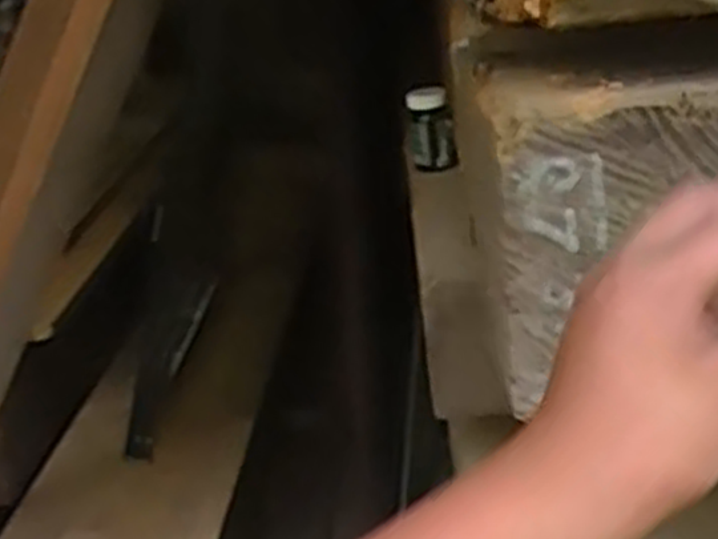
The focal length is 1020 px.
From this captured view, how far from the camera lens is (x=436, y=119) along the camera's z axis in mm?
1246

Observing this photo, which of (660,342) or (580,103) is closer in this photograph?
(660,342)

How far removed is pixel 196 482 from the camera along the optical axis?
1.884 meters

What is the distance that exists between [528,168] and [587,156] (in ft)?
0.115

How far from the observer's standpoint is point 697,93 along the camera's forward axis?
588mm

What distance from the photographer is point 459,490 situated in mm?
357

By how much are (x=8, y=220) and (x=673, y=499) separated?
92.3 centimetres

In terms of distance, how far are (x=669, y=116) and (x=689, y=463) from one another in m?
0.308

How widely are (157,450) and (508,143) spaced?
55.90 inches

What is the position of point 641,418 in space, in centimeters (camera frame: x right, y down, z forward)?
(9.1, 4.8, 32.4)

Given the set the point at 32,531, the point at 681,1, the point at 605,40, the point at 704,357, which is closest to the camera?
the point at 704,357

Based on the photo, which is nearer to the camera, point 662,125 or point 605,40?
point 662,125

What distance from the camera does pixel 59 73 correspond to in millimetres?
1004

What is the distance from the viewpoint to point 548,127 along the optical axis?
1.935 ft

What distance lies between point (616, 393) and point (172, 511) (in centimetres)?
160.4

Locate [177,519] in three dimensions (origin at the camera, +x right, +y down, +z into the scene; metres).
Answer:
(-0.319, 0.442, 1.817)

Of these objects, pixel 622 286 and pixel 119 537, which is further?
pixel 119 537

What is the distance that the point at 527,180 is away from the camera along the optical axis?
598 millimetres

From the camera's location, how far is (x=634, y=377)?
0.324m

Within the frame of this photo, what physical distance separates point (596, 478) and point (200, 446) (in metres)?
1.669

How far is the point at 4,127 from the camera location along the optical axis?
1.036 metres

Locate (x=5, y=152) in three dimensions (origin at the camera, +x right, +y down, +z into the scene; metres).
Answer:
(-0.355, -0.118, 1.053)

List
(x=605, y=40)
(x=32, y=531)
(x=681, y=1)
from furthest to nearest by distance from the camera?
(x=32, y=531) → (x=605, y=40) → (x=681, y=1)
